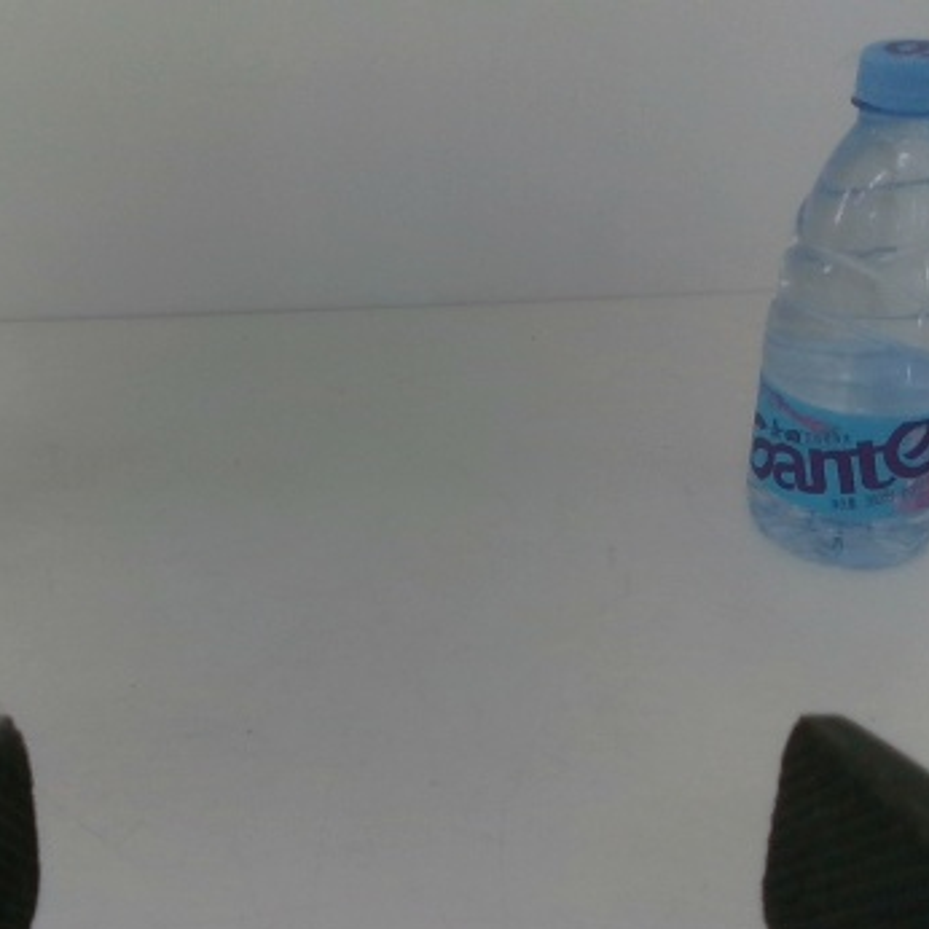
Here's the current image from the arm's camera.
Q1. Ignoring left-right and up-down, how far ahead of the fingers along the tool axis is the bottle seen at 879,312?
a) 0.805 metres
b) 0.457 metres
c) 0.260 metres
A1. c

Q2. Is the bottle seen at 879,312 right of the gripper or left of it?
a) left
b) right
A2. b

